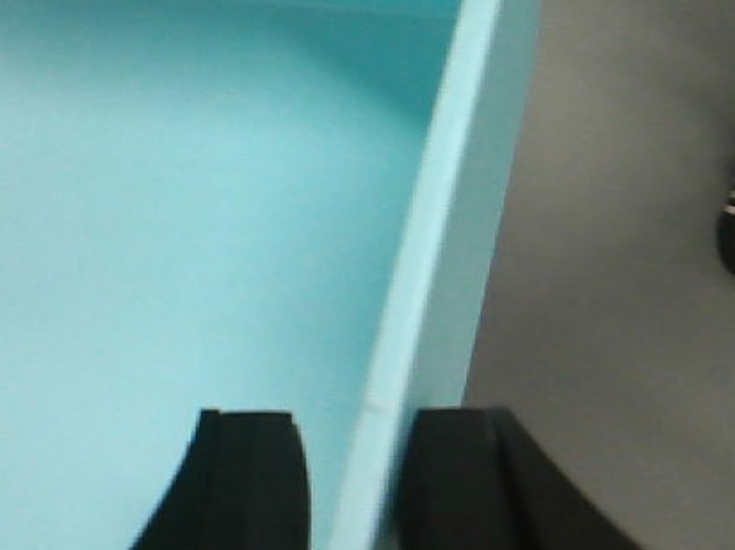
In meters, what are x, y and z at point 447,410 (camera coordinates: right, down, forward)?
(0.011, 0.018, 0.119)

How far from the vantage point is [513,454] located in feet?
0.34

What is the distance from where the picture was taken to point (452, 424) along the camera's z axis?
115 mm

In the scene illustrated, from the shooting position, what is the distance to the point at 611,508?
1210mm

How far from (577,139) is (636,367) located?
375 mm

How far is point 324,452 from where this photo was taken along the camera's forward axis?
216 millimetres

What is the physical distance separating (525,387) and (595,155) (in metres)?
0.39

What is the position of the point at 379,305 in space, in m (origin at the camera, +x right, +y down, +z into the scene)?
(0.003, 0.007, 0.212)

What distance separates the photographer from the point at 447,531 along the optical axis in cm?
9.5

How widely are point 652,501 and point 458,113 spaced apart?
46.27 inches

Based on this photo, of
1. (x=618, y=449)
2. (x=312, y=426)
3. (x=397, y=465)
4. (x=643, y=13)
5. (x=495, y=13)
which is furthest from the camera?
(x=643, y=13)

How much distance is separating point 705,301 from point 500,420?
1.26m

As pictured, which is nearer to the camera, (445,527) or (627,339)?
(445,527)

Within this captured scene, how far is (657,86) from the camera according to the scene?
143.3 cm

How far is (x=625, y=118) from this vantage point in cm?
141.5

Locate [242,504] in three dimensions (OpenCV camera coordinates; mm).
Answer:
(-13, 24, 95)

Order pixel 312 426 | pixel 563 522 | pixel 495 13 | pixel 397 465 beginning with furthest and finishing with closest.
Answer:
pixel 312 426 → pixel 495 13 → pixel 397 465 → pixel 563 522

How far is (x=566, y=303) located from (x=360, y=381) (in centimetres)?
113.4

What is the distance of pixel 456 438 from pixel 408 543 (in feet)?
0.05

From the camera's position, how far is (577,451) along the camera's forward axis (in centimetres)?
124.7

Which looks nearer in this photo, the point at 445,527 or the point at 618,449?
the point at 445,527

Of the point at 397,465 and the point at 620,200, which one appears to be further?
the point at 620,200

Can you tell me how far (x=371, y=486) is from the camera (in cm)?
10.8
